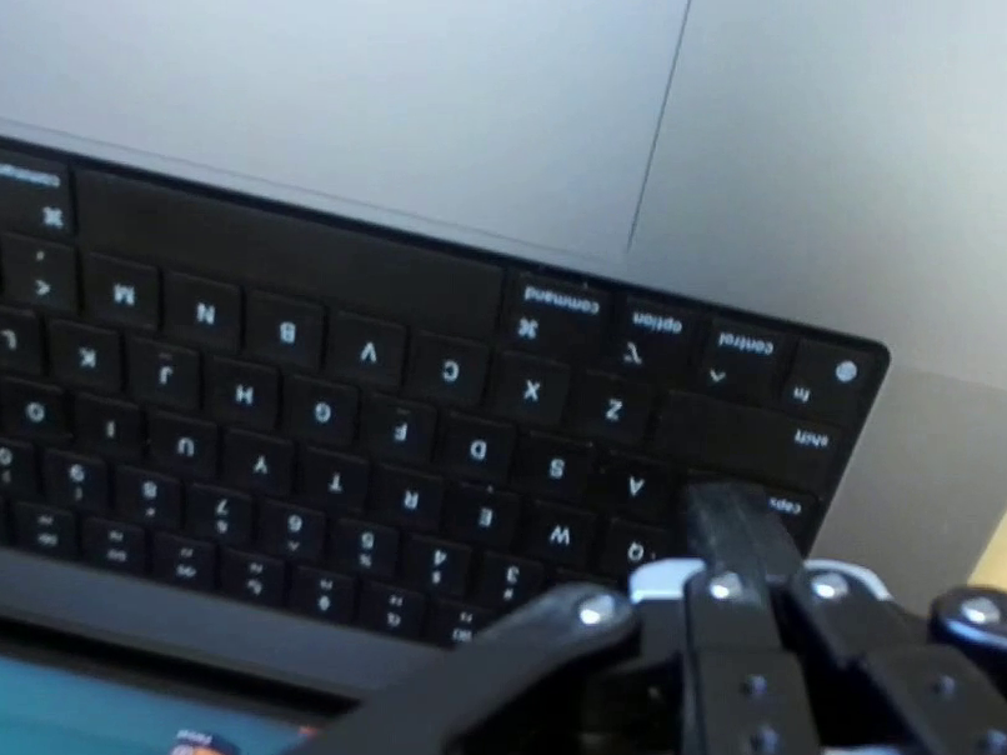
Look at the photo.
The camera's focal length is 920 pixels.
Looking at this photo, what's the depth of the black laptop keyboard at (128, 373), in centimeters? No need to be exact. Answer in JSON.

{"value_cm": 22}

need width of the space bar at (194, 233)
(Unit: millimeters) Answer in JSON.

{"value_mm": 17}

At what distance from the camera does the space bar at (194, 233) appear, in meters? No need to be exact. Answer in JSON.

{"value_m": 0.20}

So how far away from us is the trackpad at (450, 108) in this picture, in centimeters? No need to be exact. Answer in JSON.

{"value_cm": 18}

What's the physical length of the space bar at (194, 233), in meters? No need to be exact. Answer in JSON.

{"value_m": 0.09}

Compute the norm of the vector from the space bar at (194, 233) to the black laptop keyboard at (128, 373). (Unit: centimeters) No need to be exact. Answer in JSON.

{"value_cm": 4}

